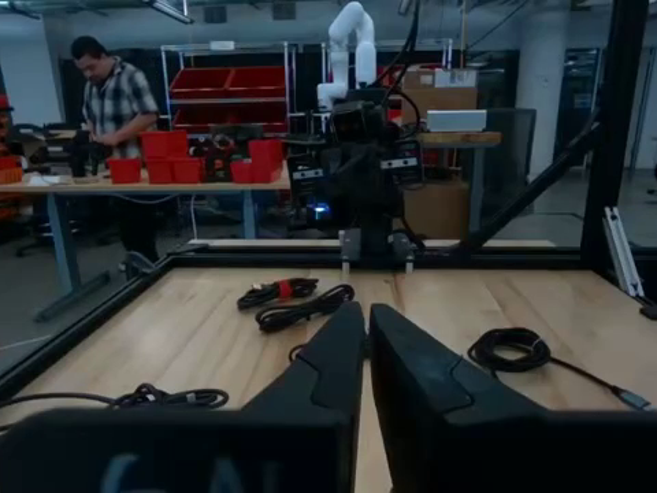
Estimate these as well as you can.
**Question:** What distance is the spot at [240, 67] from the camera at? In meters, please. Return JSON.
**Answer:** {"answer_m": 4.24}

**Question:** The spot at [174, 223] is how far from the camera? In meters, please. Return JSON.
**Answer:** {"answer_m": 3.87}

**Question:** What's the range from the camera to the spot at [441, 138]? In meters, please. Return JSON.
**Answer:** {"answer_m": 2.39}

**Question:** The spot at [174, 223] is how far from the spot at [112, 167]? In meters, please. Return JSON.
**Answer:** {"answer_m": 1.40}

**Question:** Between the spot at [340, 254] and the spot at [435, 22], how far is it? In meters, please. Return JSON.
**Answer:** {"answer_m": 4.42}

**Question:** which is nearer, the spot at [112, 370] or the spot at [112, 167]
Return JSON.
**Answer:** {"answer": "spot at [112, 370]"}

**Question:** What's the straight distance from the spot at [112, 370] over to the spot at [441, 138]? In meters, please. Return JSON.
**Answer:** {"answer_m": 2.22}

